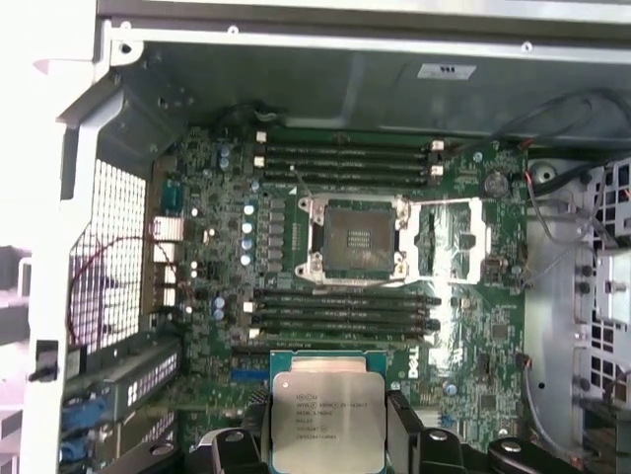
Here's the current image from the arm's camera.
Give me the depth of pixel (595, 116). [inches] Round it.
I'd say 11 in.
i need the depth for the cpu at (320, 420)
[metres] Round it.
Close to 0.14 m.
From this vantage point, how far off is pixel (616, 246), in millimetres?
It's 294 mm away.
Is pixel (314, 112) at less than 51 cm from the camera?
Yes
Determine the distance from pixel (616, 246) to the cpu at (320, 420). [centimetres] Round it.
Around 28 cm, point to point.
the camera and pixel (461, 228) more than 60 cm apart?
No
